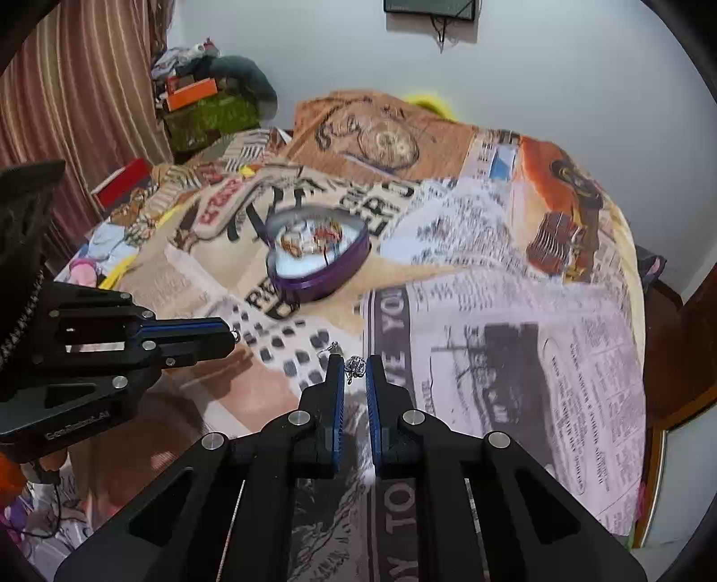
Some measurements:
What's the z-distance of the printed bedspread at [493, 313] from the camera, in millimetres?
About 189 millimetres.

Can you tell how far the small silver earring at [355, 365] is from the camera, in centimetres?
That's 15.4 centimetres.

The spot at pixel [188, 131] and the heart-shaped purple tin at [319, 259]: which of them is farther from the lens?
The farther one is the spot at pixel [188, 131].

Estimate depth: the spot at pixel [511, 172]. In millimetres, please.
I'd say 492 millimetres.

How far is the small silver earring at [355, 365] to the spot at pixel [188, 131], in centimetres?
About 171.5 centimetres.

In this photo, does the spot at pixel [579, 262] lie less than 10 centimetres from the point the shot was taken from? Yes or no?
No

